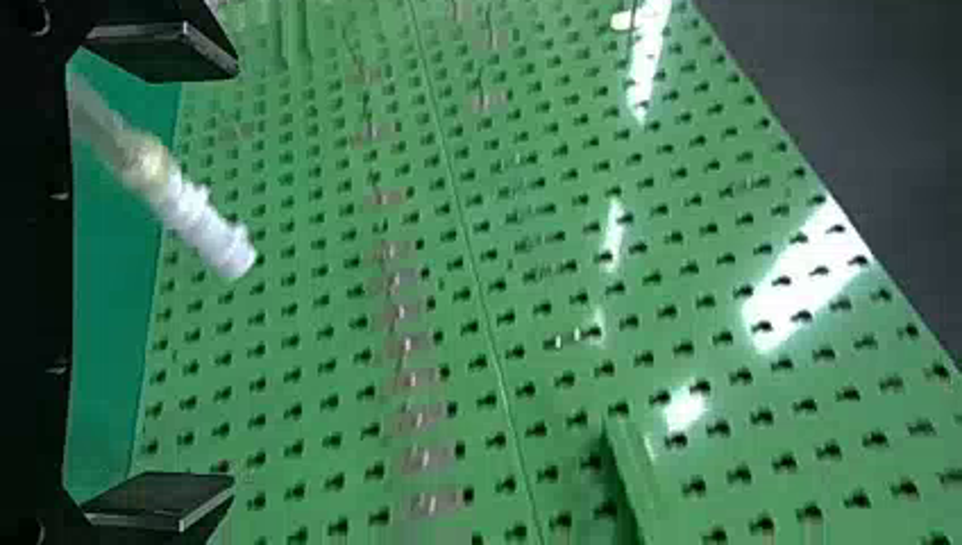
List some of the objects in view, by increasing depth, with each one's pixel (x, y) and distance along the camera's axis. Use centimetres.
- white plastic tube: [141, 162], 35.4 cm
- green pegboard panel: [559, 271], 67.4 cm

